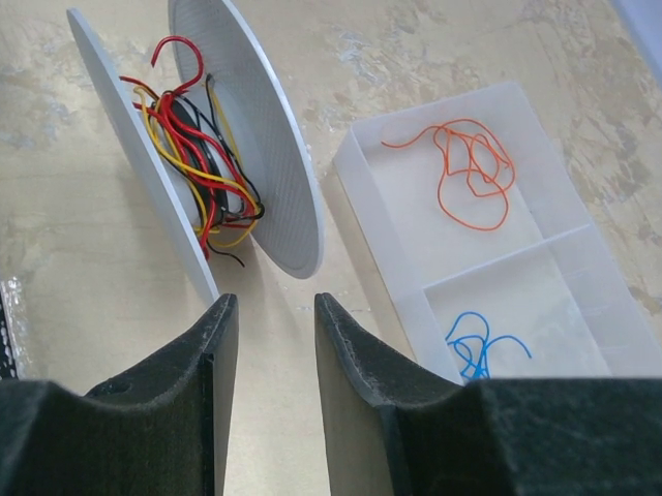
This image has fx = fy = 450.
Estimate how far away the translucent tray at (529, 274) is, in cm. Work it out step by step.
True size: about 18.2 cm
Edges: (392, 298), (589, 215)
Apparent size = sqrt((589 - 392)^2 + (298 - 215)^2) = 214 px
Distance = focal length * true size / apparent size = 450 * 18.2 / 214 = 38.3 cm
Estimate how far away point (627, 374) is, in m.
0.383
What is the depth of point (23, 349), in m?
0.337
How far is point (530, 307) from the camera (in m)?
0.404
